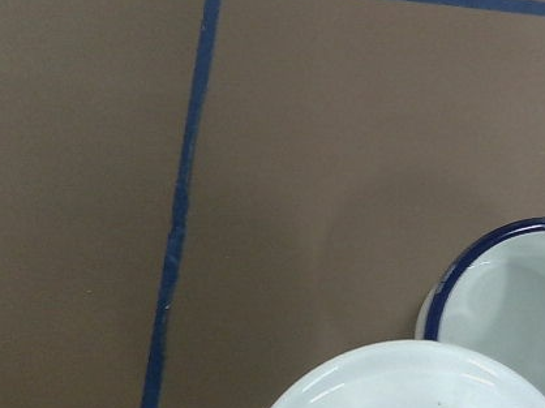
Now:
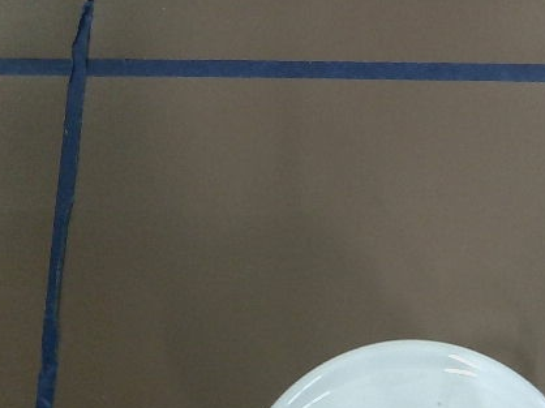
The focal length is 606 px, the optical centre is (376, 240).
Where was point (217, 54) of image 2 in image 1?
out of view
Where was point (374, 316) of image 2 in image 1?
[467, 204]
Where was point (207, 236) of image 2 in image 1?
[326, 127]
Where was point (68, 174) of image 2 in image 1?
[203, 64]
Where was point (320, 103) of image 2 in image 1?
[427, 24]
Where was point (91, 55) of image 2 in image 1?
out of view
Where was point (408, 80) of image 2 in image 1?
[503, 12]
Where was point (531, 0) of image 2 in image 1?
out of view
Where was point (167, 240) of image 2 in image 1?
[290, 127]
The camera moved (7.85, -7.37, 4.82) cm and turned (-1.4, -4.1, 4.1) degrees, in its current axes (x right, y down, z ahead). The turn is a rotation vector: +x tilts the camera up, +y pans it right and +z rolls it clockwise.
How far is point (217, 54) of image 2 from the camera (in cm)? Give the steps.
In image 1: out of view, so can't triangulate
Depth ≈ 32.9 cm
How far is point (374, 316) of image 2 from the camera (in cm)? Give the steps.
In image 1: (467, 204)
Lens distortion: small
Without the rotation = (467, 204) rotated by (1.4, 4.1, -4.1) degrees = (509, 180)
Shift in y = 180 − 316 = -136 px
Pixels from centre = 180 − 240 = -60 px
Depth = (focal length × move down − pixels from centre × move ahead) / shift = (606 × (-7.37) − (-60) × 4.82) / (-136) = (-4466.22 − (-289.2)) / (-136) = -4177.02 / (-136) = 30.7 cm
